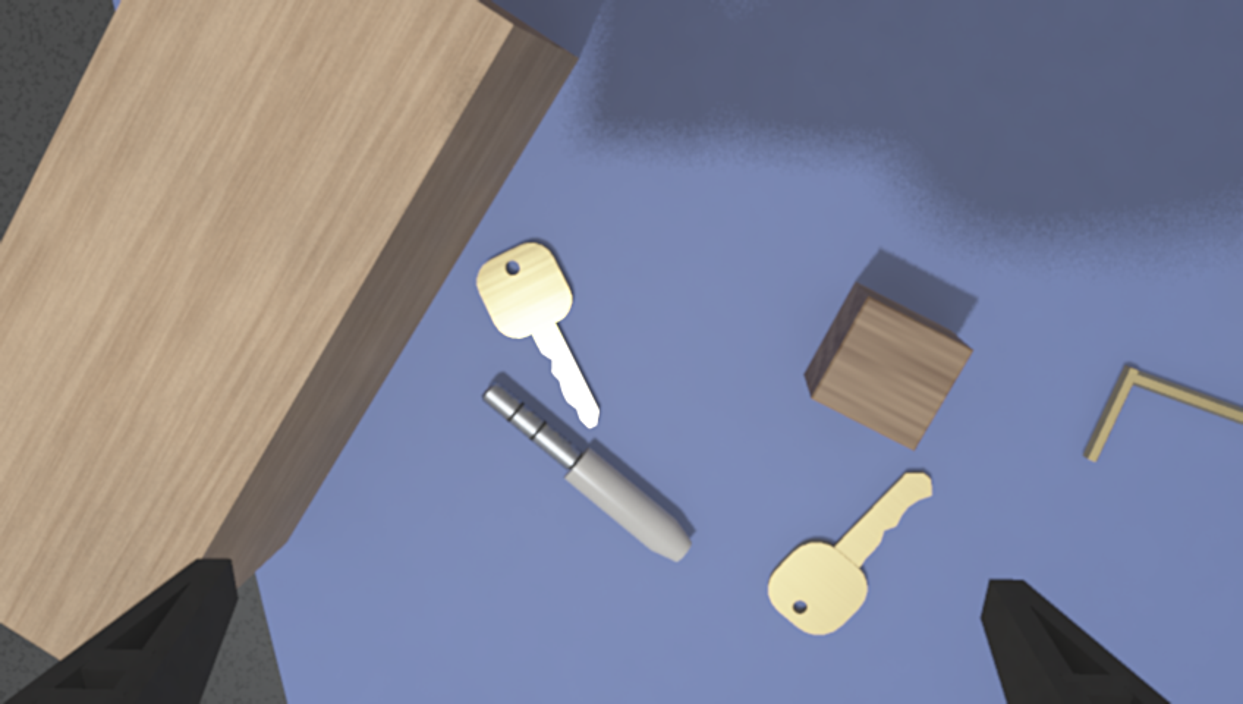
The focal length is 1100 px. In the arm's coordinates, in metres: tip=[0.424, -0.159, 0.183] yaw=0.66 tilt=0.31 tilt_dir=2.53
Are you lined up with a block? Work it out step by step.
Block: pixel (886, 365)
Where the gripper would land: (678, 326)
Error right in the picture ≈ 0.049 m
Error up in the picture ≈ -0.002 m
Picture right, in the arm's axes = (cos(yaw), sin(yaw)) = (cos(0.66), sin(0.66)) = (0.790, 0.613)
Picture up, in the arm's axes = (-sin(yaw), cos(yaw)) = (-0.613, 0.790)
Move = error right × picture right + error up × picture up = 0.049 × (0.790, 0.613) + (-0.002) × (-0.613, 0.790) = (0.040, 0.028) m
Target = tip + move = (0.424, -0.159) + (0.040, 0.028) = (0.464, -0.131) m
Distance to move = √(0.040² + 0.028²) = 0.049 m
Lined up (within 0.02 m)? 0.049 ≥ 0.02, so no
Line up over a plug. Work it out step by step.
Plug: pixel (595, 478)
Where the gripper would land: (678, 326)
Error right in the picture ≈ -0.019 m
Error up in the picture ≈ -0.038 m
Picture right, in the arm's axes = (cos(yaw), sin(yaw)) = (cos(0.66), sin(0.66)) = (0.790, 0.613)
Picture up, in the arm's axes = (-sin(yaw), cos(yaw)) = (-0.613, 0.790)
Move = error right × picture right + error up × picture up = -0.019 × (0.790, 0.613) + (-0.038) × (-0.613, 0.790) = (0.008, -0.042) m
Target = tip + move = (0.424, -0.159) + (0.008, -0.042) = (0.432, -0.201) m
Distance to move = √(0.008² + (-0.042)²) = 0.043 m
Lined up before moving (within 0.02 m)? 0.043 ≥ 0.02, so no
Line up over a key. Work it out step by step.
Key: pixel (537, 313)
Where the gripper would land: (678, 326)
Error right in the picture ≈ -0.036 m
Error up in the picture ≈ 0.003 m
Picture right, in the arm's axes = (cos(yaw), sin(yaw)) = (cos(0.66), sin(0.66)) = (0.790, 0.613)
Picture up, in the arm's axes = (-sin(yaw), cos(yaw)) = (-0.613, 0.790)
Move = error right × picture right + error up × picture up = -0.036 × (0.790, 0.613) + 0.003 × (-0.613, 0.790) = (-0.030, -0.020) m
Target = tip + move = (0.424, -0.159) + (-0.030, -0.020) = (0.394, -0.179) m
Distance to move = √((-0.030)² + (-0.020)²) = 0.036 m
Lined up before moving (within 0.02 m)? 0.036 ≥ 0.02, so no
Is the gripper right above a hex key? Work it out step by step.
Hex key: pixel (1157, 387)
Where the gripper would land: (678, 326)
Error right in the picture ≈ 0.117 m
Error up in the picture ≈ -0.009 m
Picture right, in the arm's axes = (cos(yaw), sin(yaw)) = (cos(0.66), sin(0.66)) = (0.790, 0.613)
Picture up, in the arm's axes = (-sin(yaw), cos(yaw)) = (-0.613, 0.790)
Move = error right × picture right + error up × picture up = 0.117 × (0.790, 0.613) + (-0.009) × (-0.613, 0.790) = (0.098, 0.065) m
Target = tip + move = (0.424, -0.159) + (0.098, 0.065) = (0.522, -0.094) m
Distance to move = √(0.098² + 0.065²) = 0.118 m
Lined up (within 0.02 m)? 0.118 ≥ 0.02, so no
